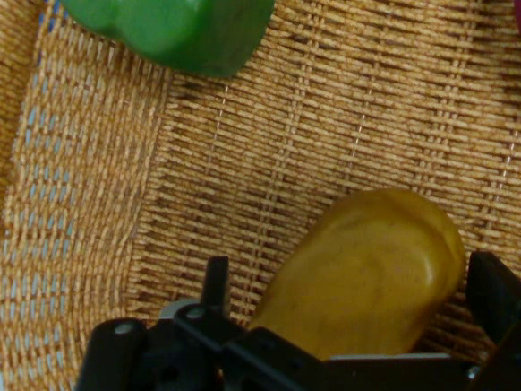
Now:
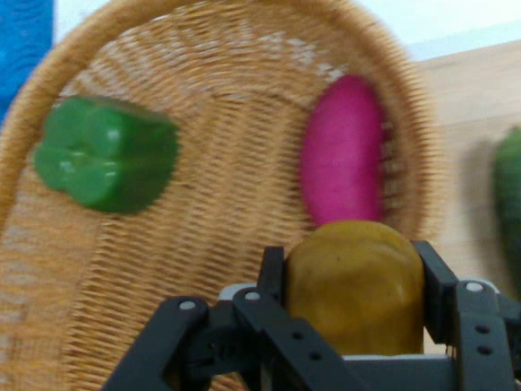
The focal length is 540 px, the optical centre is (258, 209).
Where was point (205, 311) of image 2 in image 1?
on the gripper
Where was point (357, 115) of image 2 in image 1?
out of view
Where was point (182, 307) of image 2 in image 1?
on the gripper
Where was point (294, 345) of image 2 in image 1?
on the gripper
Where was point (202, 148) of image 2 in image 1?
out of view
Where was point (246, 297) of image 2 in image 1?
on the gripper
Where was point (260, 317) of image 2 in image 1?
on the gripper
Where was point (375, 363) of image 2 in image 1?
on the gripper
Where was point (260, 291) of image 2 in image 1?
on the gripper
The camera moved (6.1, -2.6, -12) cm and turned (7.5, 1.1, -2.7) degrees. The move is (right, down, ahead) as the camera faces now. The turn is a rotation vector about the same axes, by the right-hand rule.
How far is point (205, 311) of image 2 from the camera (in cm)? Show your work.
Match in image 1: it moves with the camera, so can't triangulate
Depth ≈ 13.9 cm
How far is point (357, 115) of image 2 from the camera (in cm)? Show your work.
Match in image 1: out of view, so can't triangulate
Depth ≈ 30.2 cm
